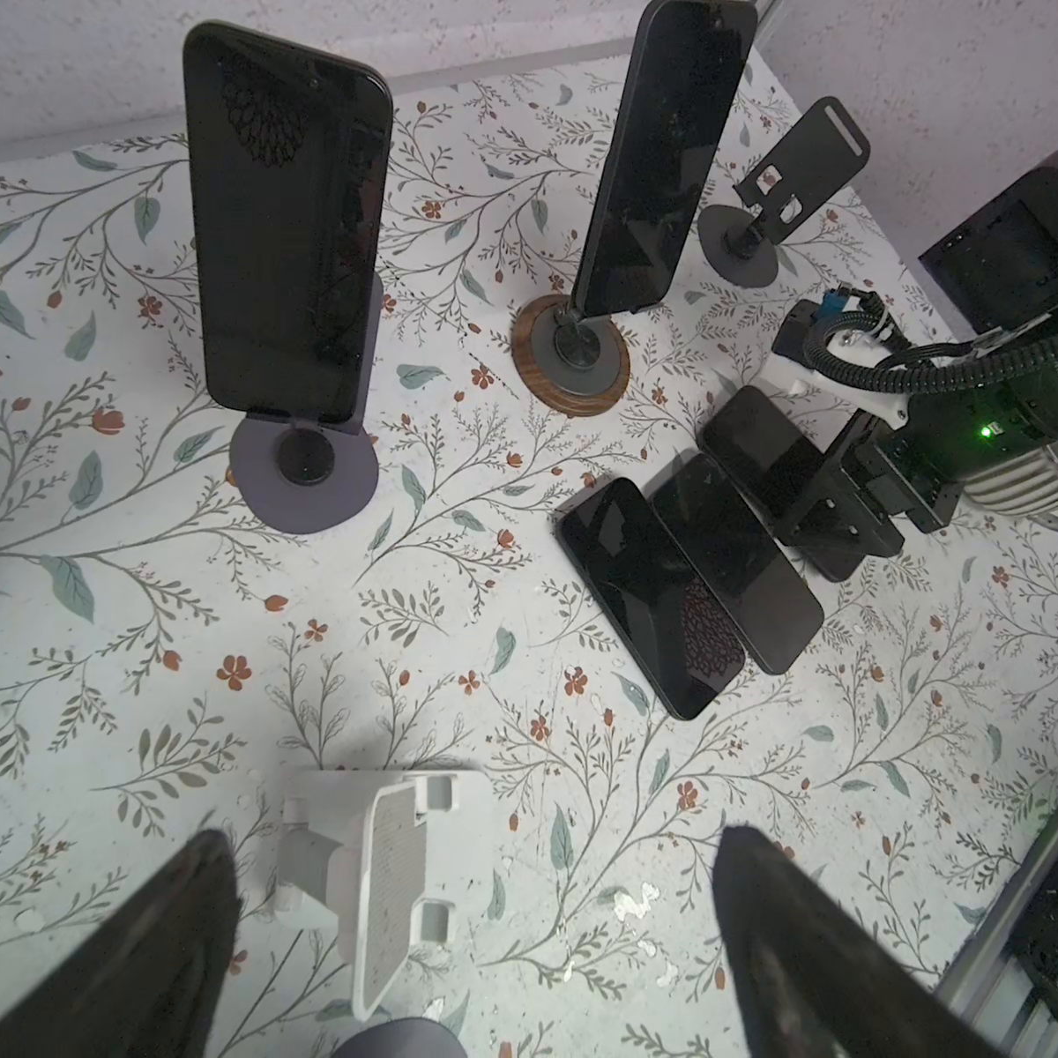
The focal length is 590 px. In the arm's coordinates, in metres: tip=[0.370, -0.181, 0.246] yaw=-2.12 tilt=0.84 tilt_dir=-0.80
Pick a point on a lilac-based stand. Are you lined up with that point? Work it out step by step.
Lilac-based stand: at (296, 509)
Spot straight below the gripper: (382, 801)
Error right in the picture ~ -0.044 m
Error up in the picture ~ 0.141 m
Picture right, in the arm's axes = (cos(yaw), sin(yaw)) = (cos(-2.12), sin(-2.12)) = (-0.522, -0.853)
Picture up, in the arm's axes = (-sin(yaw), cos(yaw)) = (0.853, -0.522)
Move = error right * picture right + error up * picture up = -0.044 * (-0.522, -0.853) + 0.141 * (0.853, -0.522) = (0.143, -0.036) m
New position = tip + move = (0.370, -0.181) + (0.143, -0.036) = (0.513, -0.217) m
Distance to move = sqrt(0.143**2 + (-0.036)**2) = 0.147 m
Lined up (within 0.02 m)? 0.147 >= 0.02, so no
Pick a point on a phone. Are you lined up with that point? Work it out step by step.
Phone: at (660, 185)
Spot straight below the gripper: (382, 801)
Error right in the picture ~ 0.136 m
Error up in the picture ~ 0.292 m
Picture right, in the arm's axes = (cos(yaw), sin(yaw)) = (cos(-2.12), sin(-2.12)) = (-0.522, -0.853)
Picture up, in the arm's axes = (-sin(yaw), cos(yaw)) = (0.853, -0.522)
Move = error right * picture right + error up * picture up = 0.136 * (-0.522, -0.853) + 0.292 * (0.853, -0.522) = (0.178, -0.268) m
New position = tip + move = (0.370, -0.181) + (0.178, -0.268) = (0.548, -0.449) m
Distance to move = sqrt(0.178**2 + (-0.268)**2) = 0.322 m
Lined up (within 0.02 m)? 0.322 >= 0.02, so no
